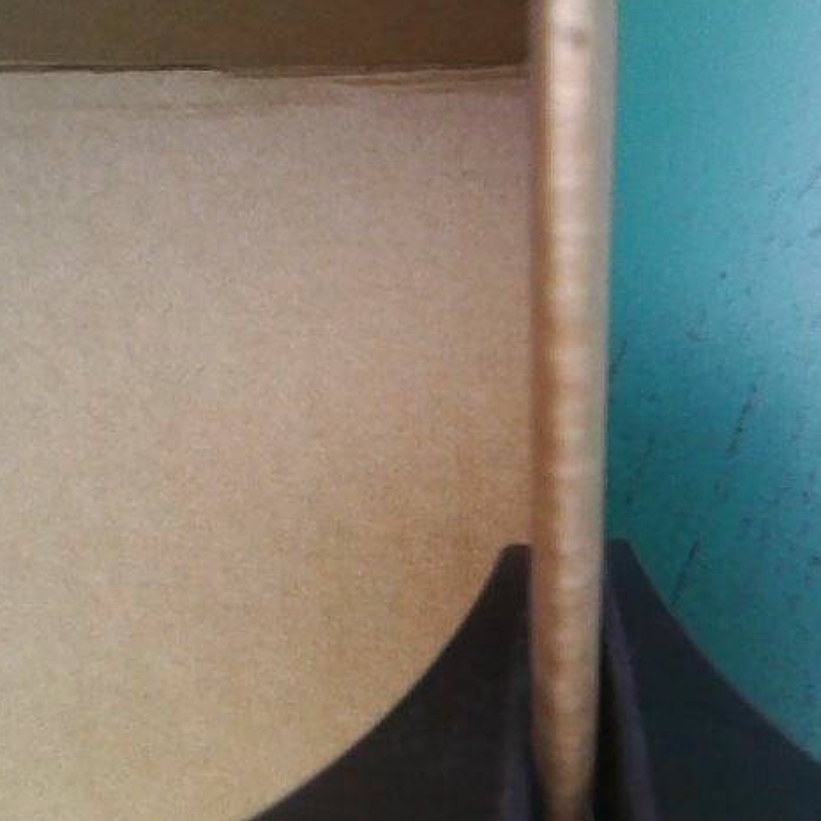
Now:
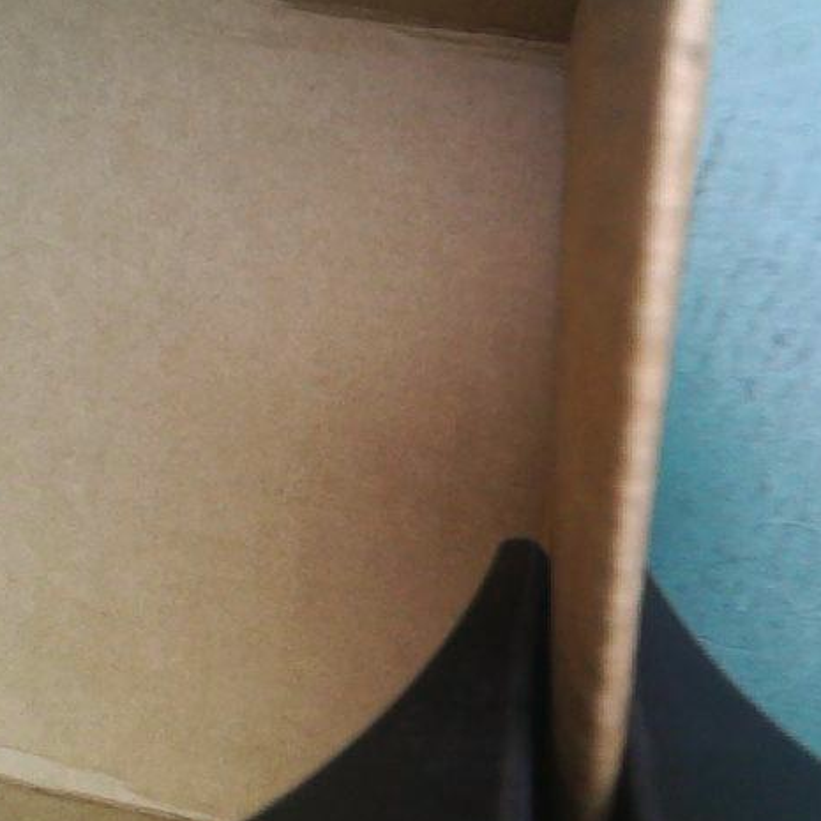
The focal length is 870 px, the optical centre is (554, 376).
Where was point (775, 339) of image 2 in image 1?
[811, 563]
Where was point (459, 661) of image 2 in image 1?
on the gripper
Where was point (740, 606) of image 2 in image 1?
hidden
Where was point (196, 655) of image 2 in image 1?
hidden
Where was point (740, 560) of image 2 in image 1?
hidden
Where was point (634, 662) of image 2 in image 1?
on the gripper
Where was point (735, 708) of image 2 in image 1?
on the gripper
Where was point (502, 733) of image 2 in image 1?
on the gripper
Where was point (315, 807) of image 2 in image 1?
on the gripper
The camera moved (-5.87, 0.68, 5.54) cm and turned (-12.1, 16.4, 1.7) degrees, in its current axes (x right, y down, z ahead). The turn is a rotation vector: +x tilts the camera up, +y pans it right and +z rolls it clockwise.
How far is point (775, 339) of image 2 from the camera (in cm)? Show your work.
Match in image 1: (811, 563)
Lens distortion: small
With the camera's turn undone = (811, 563) rotated by (12.1, -16.4, -1.7) degrees = (554, 368)
Shift in x = 554 - 775 = -221 px
Pixels from centre = 554 - 554 = 0 px
Depth = (focal length * move right - pixels from centre * move ahead) / shift = (870 * (-5.87) - 0 * 5.54) / (-221) = (-5106.9 - 0) / (-221) = -5106.9 / (-221) = 23.1 cm
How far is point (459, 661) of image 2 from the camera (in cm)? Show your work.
Match in image 1: it moves with the camera, so can't triangulate
Depth: about 8.8 cm
